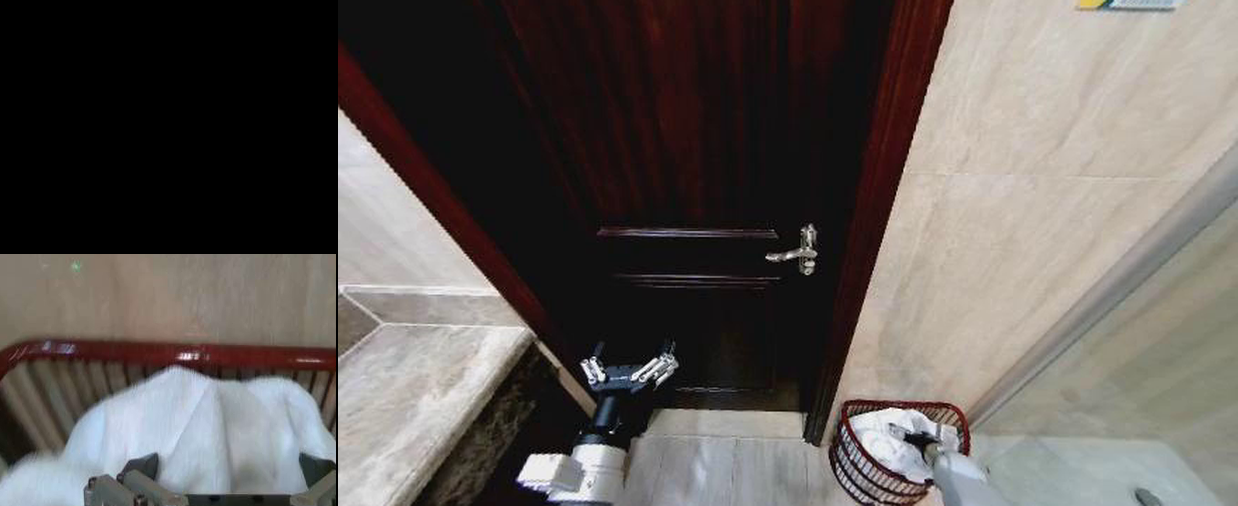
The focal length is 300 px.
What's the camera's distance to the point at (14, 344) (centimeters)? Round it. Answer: about 29 centimeters
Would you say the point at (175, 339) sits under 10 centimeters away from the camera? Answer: no
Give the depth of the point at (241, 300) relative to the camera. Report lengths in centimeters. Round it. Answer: about 23 centimeters
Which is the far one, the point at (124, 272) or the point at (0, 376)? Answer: the point at (0, 376)
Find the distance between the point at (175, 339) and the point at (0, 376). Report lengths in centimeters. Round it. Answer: about 16 centimeters
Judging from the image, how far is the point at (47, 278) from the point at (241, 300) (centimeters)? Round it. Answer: about 16 centimeters
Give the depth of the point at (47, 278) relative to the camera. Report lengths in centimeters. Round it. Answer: about 25 centimeters
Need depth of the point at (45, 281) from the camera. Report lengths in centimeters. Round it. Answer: about 25 centimeters
